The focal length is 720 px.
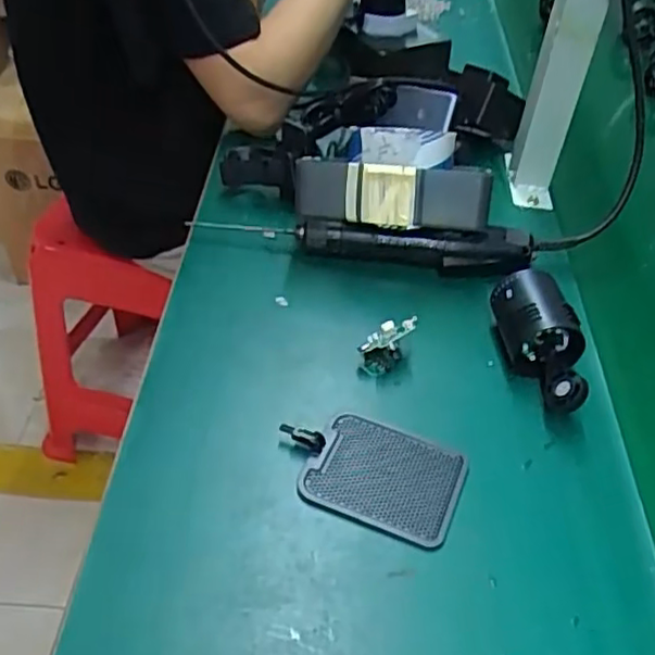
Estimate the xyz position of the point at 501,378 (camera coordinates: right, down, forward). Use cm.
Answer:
(13.4, 3.9, 54.9)

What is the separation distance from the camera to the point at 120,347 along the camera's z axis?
160.5cm

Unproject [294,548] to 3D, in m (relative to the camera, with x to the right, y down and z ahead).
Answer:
(-0.019, 0.132, 0.430)

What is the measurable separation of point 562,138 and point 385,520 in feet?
1.493

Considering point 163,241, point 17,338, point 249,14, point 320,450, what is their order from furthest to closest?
point 17,338 > point 163,241 > point 249,14 > point 320,450

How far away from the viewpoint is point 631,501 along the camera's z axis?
47.3cm

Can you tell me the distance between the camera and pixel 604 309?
2.122 feet

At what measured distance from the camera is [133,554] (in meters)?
0.416

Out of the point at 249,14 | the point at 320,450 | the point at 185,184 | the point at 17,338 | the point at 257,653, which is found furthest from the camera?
the point at 17,338

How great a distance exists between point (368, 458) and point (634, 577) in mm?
180

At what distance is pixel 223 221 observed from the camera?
25.97 inches

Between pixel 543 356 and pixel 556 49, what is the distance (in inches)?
12.39

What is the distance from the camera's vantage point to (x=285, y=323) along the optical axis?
57.2cm

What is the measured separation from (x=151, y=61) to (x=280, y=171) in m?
0.211

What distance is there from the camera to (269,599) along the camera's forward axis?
40.6 cm

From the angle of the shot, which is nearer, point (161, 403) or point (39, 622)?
point (161, 403)

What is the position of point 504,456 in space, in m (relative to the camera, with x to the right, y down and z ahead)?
(0.124, 0.091, 0.499)

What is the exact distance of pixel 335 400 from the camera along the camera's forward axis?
511 millimetres

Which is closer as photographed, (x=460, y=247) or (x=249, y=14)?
(x=460, y=247)

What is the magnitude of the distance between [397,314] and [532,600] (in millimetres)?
244

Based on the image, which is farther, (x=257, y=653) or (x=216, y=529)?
(x=216, y=529)

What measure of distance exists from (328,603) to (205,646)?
0.071 metres

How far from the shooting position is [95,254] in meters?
1.059
